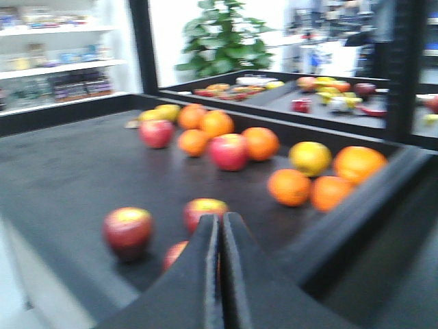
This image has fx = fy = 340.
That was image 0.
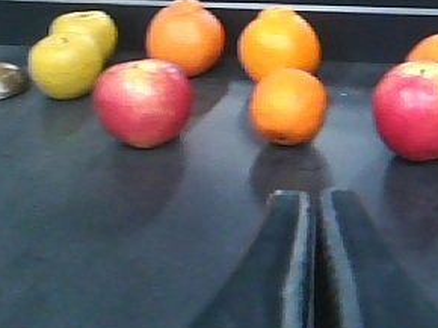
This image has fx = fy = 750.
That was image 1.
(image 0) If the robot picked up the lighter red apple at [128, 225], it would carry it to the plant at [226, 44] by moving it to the right in the frame.
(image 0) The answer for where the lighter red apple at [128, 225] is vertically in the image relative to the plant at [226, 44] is down.
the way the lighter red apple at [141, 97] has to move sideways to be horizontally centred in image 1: right.
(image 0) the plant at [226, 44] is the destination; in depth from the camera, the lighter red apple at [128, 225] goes farther
